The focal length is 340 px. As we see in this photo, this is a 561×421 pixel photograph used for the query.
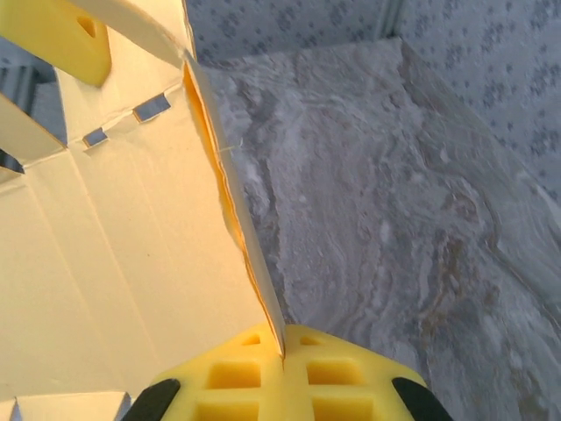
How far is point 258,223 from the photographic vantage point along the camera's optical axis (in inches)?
17.10

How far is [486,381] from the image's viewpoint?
0.334 meters

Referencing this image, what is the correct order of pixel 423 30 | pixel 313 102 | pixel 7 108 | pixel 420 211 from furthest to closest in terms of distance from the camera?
1. pixel 423 30
2. pixel 313 102
3. pixel 420 211
4. pixel 7 108

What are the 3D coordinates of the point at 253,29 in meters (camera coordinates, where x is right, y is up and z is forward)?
(-0.057, 0.369, 0.692)

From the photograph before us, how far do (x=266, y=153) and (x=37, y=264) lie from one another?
0.383m

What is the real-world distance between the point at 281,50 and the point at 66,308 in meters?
0.717

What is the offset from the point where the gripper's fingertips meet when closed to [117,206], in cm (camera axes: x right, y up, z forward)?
(-6.7, 3.7, 4.4)

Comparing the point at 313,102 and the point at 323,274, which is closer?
the point at 323,274

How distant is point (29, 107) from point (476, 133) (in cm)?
73.0

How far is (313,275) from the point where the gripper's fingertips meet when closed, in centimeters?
30.7

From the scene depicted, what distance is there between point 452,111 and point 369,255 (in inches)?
13.26

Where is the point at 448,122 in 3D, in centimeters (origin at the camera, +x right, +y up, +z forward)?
(27.6, 14.7, 56.4)

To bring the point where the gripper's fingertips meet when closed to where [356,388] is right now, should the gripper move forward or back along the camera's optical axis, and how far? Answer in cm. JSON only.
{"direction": "back", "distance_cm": 3.3}

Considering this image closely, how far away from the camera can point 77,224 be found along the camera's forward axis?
145mm

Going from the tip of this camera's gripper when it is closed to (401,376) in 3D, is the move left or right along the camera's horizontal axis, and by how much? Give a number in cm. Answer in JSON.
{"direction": "right", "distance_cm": 2.1}

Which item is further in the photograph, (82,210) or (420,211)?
(420,211)

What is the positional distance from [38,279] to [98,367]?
0.050m

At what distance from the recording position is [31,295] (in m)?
0.156

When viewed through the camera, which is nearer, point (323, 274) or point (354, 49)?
point (323, 274)

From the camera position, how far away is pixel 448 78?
2.100 ft

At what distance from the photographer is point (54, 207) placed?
145 mm

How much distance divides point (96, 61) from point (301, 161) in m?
0.395

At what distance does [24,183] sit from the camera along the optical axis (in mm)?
144

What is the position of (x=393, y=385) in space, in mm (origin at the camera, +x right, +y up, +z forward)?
(20, -31, 61)

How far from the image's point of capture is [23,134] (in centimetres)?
13.7

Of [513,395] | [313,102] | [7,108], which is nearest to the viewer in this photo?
[7,108]

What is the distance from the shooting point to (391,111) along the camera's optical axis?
0.575m
